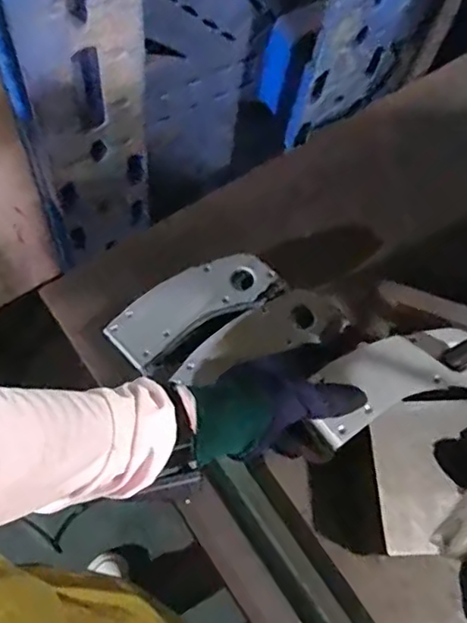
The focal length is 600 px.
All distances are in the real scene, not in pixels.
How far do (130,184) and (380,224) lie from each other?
35.3 centimetres

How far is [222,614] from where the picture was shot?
4.016 feet

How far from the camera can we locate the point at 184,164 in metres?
1.130

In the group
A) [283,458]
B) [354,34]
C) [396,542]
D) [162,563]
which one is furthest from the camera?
[162,563]

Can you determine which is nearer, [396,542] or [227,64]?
[396,542]

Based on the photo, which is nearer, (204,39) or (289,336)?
(289,336)

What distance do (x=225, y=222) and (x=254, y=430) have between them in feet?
1.065

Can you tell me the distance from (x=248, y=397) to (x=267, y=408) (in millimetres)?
19

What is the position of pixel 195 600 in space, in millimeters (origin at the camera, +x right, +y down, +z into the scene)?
(-80, 617, 1243)

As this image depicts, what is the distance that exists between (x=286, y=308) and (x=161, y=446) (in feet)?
0.753

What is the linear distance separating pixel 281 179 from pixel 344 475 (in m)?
0.365

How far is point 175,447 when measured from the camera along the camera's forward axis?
45.2cm

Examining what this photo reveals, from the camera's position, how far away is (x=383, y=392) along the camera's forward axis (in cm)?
53.4

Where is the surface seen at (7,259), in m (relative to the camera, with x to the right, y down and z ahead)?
(-0.449, -0.102, 1.175)

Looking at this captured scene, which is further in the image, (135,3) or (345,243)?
(345,243)

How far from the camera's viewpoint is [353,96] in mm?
1032

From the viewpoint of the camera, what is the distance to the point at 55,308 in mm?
686

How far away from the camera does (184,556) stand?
1.276m

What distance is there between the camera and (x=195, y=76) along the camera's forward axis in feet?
3.207

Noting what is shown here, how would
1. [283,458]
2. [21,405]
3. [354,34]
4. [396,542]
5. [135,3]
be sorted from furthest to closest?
[354,34] > [135,3] > [283,458] > [396,542] > [21,405]

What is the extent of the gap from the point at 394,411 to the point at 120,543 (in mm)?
942

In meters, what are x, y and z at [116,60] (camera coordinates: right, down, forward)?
(-0.133, -0.279, 0.688)

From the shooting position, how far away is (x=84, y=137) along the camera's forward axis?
766 millimetres
